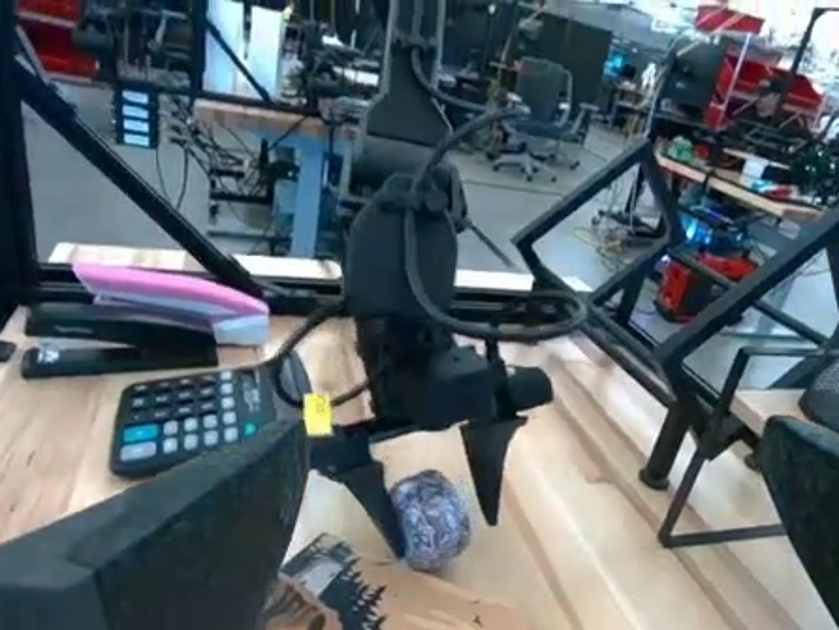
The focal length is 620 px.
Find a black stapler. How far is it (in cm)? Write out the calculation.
Position in the image: (168, 341)
Edges: (115, 305), (119, 371)
Apparent span = √((119 - 115)² + (371 - 305)²) = 66 px
Real span ≈ 6.1 cm
Depth = focal length · real span / apparent span = 620 · 6.1 / 66 = 57.3 cm
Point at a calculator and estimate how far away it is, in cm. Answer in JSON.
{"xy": [189, 414], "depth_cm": 48.2}
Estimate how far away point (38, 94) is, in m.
0.54
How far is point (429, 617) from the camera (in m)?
0.37
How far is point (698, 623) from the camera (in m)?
0.43
